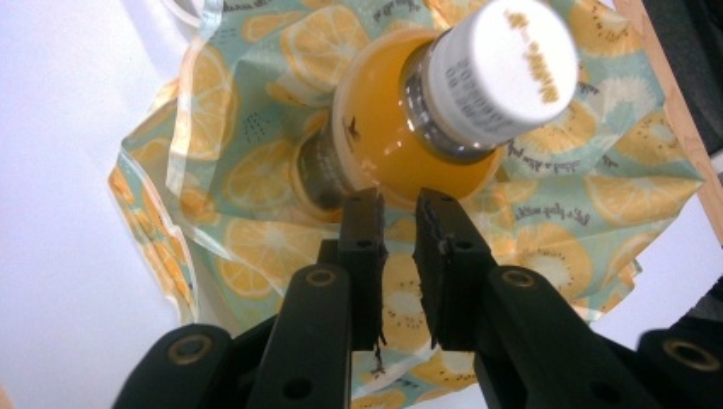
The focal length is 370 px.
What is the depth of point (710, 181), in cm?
38.2
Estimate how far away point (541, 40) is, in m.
0.080
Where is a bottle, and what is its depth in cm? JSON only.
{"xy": [437, 97], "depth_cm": 7.2}
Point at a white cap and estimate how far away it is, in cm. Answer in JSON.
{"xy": [500, 79], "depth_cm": 7.7}
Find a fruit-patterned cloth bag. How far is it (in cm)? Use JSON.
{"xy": [590, 190], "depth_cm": 18.7}
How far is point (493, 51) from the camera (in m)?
0.077
